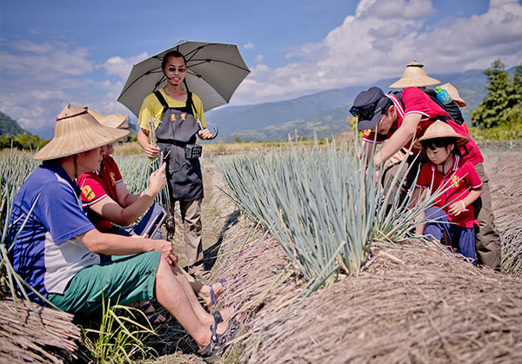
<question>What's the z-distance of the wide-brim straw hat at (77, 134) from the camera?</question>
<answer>1.61 m</answer>
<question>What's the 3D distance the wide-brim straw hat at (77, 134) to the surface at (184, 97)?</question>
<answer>1.02 m</answer>
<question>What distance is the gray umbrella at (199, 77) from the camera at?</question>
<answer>3.06 m</answer>
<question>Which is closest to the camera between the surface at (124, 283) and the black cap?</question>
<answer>the surface at (124, 283)</answer>
